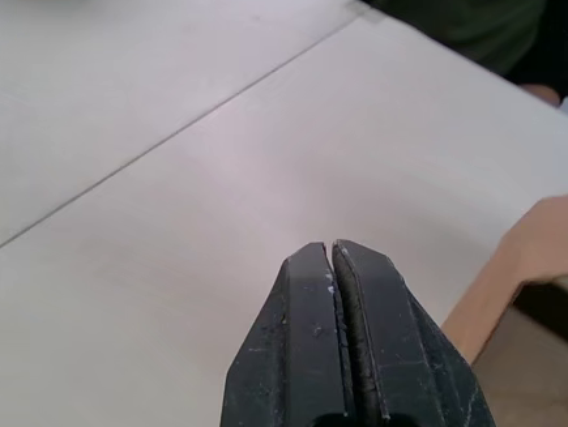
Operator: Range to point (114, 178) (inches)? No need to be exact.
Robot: About 11 in.
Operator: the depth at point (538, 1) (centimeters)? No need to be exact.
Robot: About 89 cm.
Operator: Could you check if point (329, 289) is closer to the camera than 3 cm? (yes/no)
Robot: No.
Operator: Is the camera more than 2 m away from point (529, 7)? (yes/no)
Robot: No.
